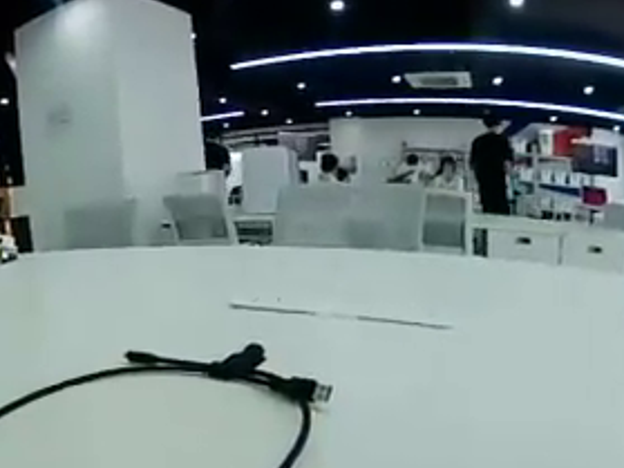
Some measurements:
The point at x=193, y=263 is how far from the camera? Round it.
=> 1.0 m
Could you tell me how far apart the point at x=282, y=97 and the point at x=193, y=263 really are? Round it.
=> 5.5 m
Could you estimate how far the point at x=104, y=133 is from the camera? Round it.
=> 2.9 m
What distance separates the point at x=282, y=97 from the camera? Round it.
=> 6.2 m
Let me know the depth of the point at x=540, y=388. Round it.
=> 0.4 m
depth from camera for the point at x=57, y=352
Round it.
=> 0.4 m
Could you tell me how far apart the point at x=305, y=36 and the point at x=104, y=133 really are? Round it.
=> 3.0 m
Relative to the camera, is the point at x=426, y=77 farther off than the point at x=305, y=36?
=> Yes
